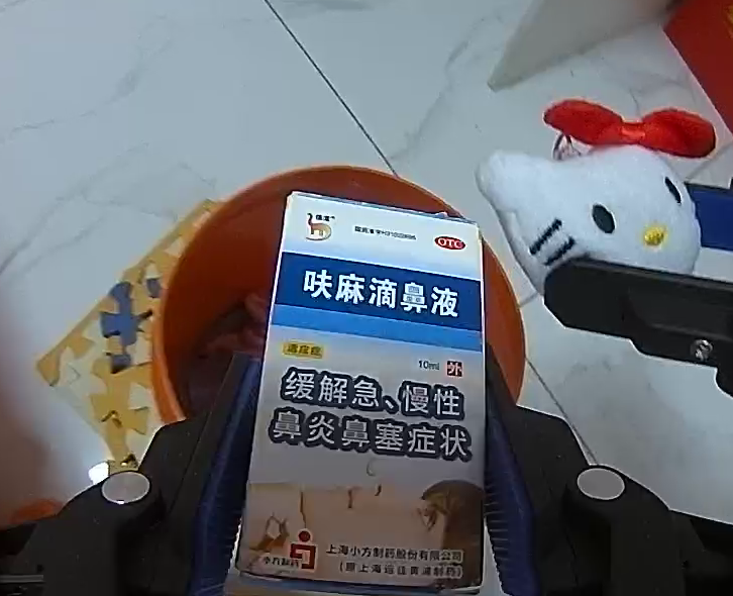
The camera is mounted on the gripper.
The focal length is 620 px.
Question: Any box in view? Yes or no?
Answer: yes

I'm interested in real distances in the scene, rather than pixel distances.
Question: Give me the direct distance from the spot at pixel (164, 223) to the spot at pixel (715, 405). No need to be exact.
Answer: 777 millimeters

